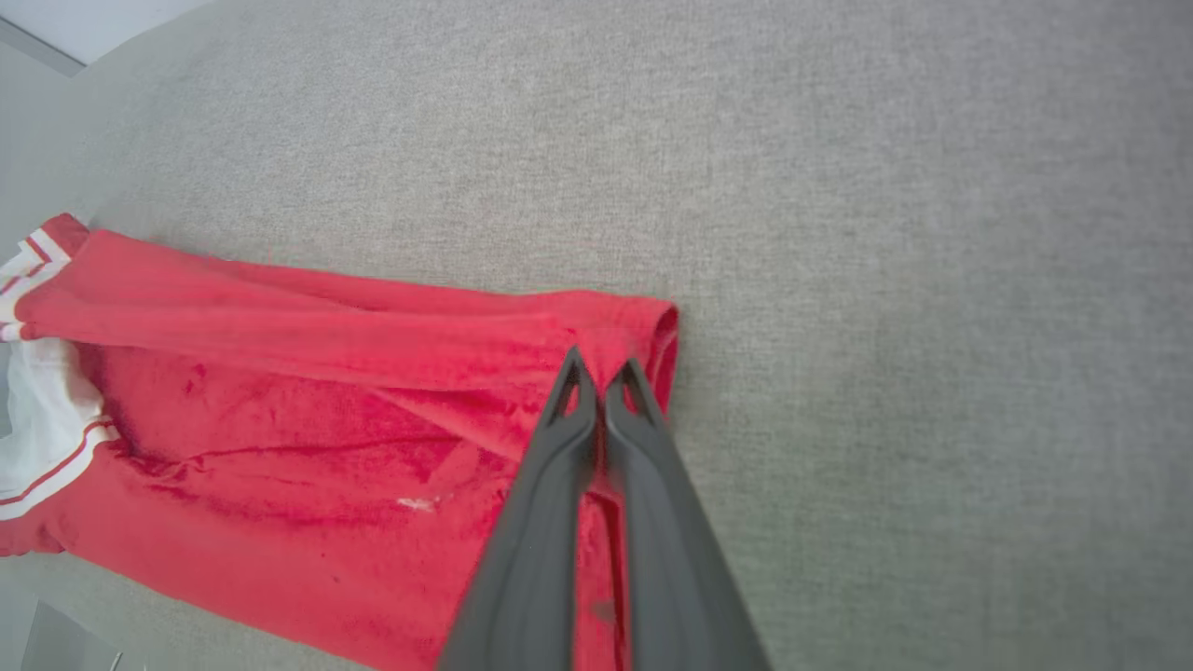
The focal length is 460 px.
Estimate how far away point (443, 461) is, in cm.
16.9
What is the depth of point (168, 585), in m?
0.211
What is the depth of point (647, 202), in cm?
16.9
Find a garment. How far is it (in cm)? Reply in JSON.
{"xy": [275, 416], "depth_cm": 20.4}
